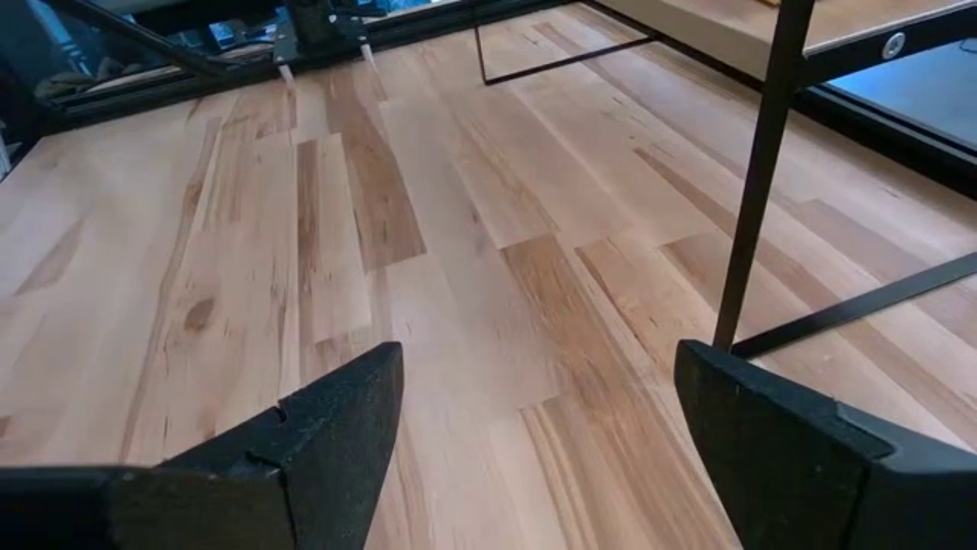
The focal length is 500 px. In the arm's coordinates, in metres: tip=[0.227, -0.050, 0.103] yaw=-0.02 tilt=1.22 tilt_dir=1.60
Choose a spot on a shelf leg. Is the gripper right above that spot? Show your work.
Shelf leg: at (759, 168)
Where the gripper would land: below the picture
Offset right in the picture ≈ 0.077 m
Offset up in the picture ≈ 0.080 m
Picture right, in the arm's axes = (cos(yaw), sin(yaw)) = (cos(-0.02), sin(-0.02)) = (1.000, -0.020)
Picture up, in the arm's axes = (-sin(yaw), cos(yaw)) = (0.020, 1.000)
Move = offset right × picture right + offset up × picture up = 0.077 × (1.000, -0.020) + 0.080 × (0.020, 1.000) = (0.079, 0.078) m
Goal = tip + move = (0.227, -0.050) + (0.079, 0.078) = (0.306, 0.028) m
Length of the move = √(0.079² + 0.078²) = 0.111 m
Lined up (within 0.02 m)? 0.111 ≥ 0.02, so no
